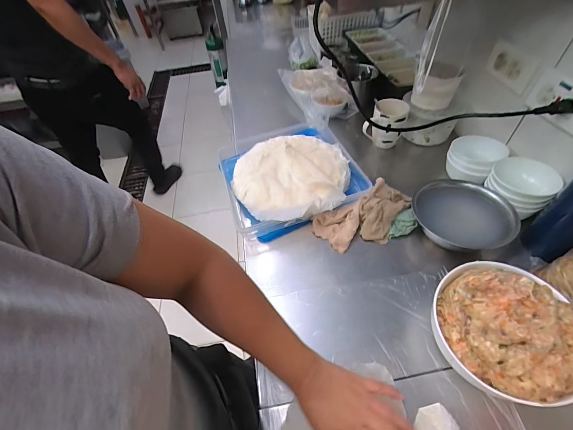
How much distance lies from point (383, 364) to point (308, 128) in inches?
23.60

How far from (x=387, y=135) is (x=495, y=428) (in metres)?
0.571

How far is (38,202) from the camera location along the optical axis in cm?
16.8

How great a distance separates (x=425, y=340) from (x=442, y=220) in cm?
22.3

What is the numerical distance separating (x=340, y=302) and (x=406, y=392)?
0.155m

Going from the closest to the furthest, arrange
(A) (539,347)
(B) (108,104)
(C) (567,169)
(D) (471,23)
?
(A) (539,347), (D) (471,23), (C) (567,169), (B) (108,104)

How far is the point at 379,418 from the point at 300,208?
341 mm

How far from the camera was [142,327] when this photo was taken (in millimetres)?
193

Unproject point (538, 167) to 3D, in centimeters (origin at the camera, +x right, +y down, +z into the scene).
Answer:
(46.7, -8.7, 52.9)

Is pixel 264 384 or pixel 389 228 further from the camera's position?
pixel 389 228

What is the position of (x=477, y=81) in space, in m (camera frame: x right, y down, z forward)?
(0.411, -0.287, 0.614)

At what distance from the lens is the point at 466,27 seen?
1.482 feet

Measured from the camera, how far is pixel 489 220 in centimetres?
50.1

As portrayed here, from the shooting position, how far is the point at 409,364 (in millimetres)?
431

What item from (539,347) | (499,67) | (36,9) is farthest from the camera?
(36,9)

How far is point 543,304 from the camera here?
1.136 ft

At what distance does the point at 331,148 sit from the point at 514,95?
0.365 m

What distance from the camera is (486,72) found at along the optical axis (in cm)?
59.3

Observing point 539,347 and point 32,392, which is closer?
point 32,392

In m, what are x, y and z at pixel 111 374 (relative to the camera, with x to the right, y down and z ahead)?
(-0.097, 0.089, 0.159)

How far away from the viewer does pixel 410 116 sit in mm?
668

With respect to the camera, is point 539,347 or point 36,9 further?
point 36,9

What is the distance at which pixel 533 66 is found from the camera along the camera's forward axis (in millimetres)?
505
